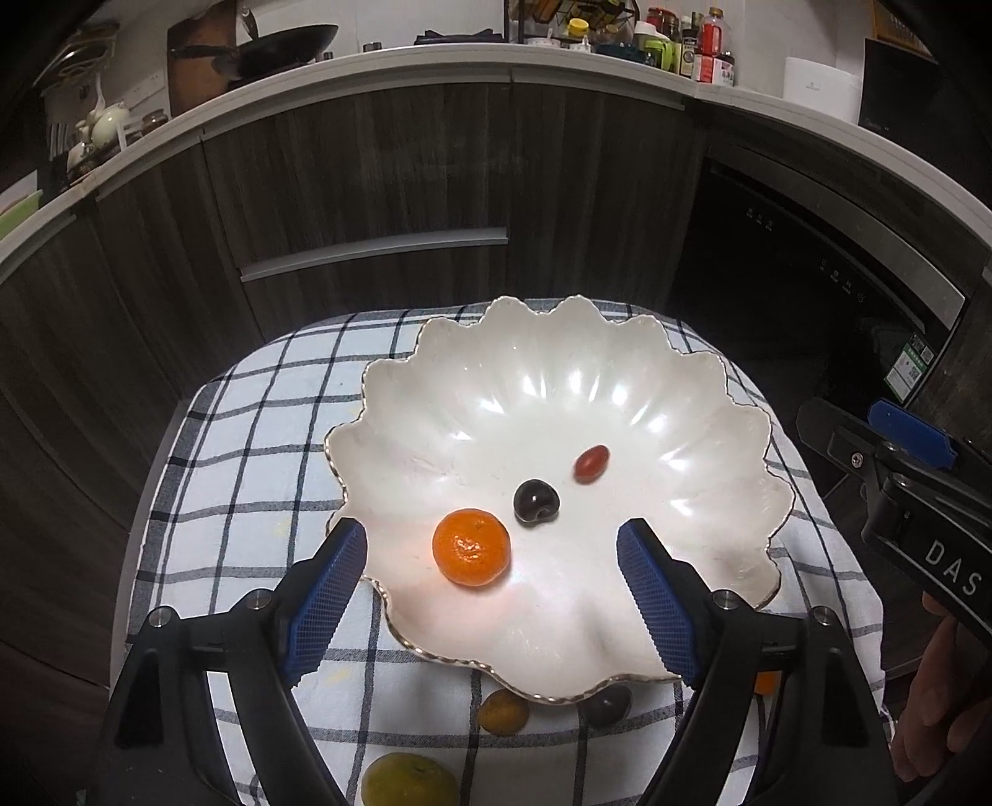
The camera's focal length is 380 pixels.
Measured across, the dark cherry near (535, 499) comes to 2.8 centimetres.
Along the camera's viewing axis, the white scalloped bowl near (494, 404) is 29.9 centimetres out.
